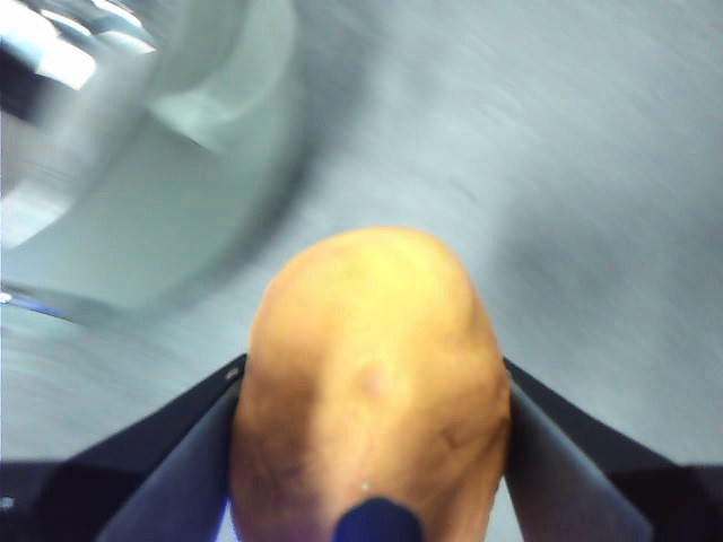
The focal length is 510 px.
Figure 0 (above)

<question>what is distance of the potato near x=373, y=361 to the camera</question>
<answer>87 millimeters</answer>
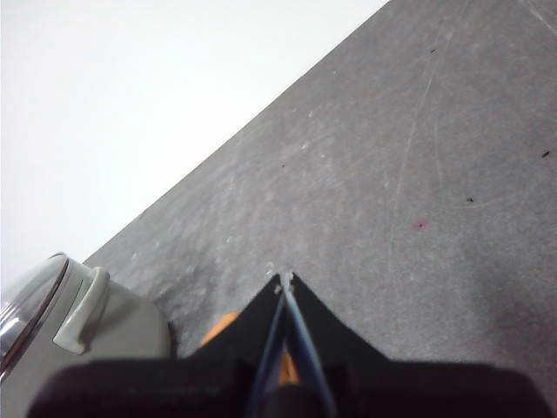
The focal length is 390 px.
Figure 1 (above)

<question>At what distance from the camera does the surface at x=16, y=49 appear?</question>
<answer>711 millimeters</answer>
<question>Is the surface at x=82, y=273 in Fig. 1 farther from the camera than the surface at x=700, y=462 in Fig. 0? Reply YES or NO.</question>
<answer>YES</answer>
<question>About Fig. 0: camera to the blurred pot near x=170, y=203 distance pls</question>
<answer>224 millimeters</answer>
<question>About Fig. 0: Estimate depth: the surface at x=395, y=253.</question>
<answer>101 millimeters</answer>
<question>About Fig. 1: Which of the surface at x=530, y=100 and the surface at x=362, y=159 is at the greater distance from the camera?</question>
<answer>The surface at x=362, y=159</answer>
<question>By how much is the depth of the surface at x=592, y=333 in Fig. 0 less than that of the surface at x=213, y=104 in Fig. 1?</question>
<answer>512 millimeters</answer>
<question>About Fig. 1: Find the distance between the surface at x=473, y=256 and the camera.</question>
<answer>240 millimeters</answer>
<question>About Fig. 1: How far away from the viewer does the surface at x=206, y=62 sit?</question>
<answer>728 millimeters</answer>
